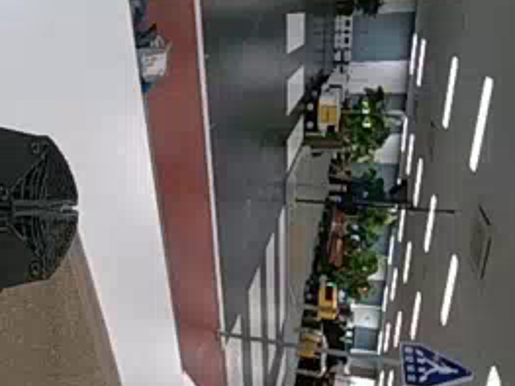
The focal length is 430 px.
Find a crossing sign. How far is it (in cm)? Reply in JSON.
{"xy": [431, 371], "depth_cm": 318.5}
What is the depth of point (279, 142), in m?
6.196
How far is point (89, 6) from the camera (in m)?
0.447
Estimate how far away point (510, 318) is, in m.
4.332
